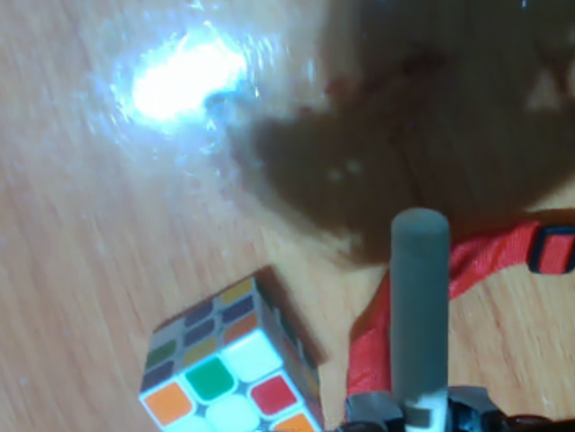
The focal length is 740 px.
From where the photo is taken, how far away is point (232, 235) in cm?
31.8

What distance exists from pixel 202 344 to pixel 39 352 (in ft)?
0.301

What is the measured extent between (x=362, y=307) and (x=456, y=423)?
0.163 meters

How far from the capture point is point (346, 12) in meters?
0.293

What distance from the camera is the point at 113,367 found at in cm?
33.5

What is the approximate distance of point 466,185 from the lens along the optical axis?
316 millimetres

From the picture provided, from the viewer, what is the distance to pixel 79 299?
12.76 inches

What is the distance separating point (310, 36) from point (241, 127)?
45 mm

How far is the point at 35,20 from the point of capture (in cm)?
28.9

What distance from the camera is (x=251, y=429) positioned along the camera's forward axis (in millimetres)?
283

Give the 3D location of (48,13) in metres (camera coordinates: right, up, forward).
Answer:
(-0.092, 0.078, 0.288)

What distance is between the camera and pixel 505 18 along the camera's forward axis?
0.970ft

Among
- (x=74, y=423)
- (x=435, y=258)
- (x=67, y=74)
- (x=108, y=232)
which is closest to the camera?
(x=435, y=258)

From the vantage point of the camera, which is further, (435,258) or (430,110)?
(430,110)

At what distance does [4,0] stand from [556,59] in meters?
0.218

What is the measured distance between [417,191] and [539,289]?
0.243 ft

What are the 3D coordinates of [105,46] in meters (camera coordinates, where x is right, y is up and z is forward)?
(-0.071, 0.066, 0.293)

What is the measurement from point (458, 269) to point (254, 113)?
10.9cm

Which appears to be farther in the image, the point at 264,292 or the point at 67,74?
the point at 264,292

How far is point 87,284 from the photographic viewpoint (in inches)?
12.69

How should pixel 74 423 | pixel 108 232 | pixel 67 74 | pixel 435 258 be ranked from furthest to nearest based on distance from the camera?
pixel 74 423 → pixel 108 232 → pixel 67 74 → pixel 435 258

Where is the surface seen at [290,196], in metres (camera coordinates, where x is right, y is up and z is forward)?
(0.001, 0.008, 0.314)

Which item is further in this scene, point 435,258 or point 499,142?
point 499,142
